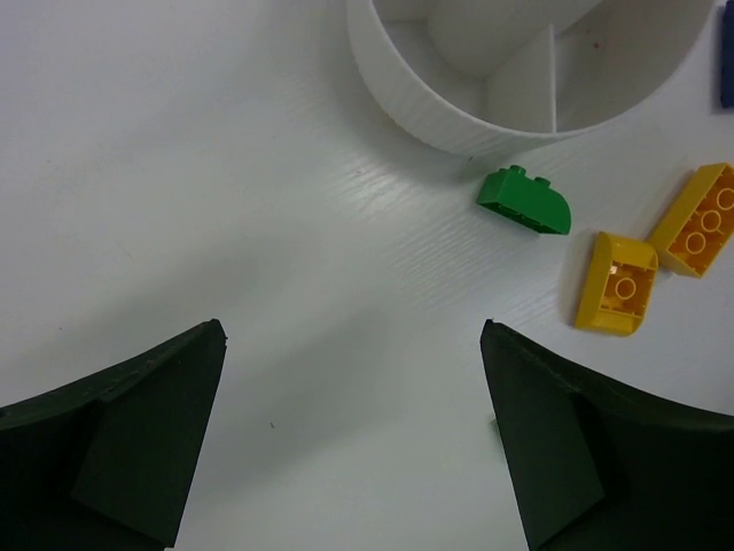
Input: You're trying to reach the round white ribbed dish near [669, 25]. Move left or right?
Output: Right, I think.
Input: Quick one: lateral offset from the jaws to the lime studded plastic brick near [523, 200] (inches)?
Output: About 3.6 inches right, I think.
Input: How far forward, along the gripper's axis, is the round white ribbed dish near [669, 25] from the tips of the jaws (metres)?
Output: The round white ribbed dish near [669, 25] is 0.126 metres ahead.
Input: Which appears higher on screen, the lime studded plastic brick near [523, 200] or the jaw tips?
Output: The lime studded plastic brick near [523, 200] is higher in the picture.
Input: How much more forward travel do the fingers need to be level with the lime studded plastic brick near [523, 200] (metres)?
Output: 0.107 metres forward.
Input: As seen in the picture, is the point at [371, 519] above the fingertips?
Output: No.
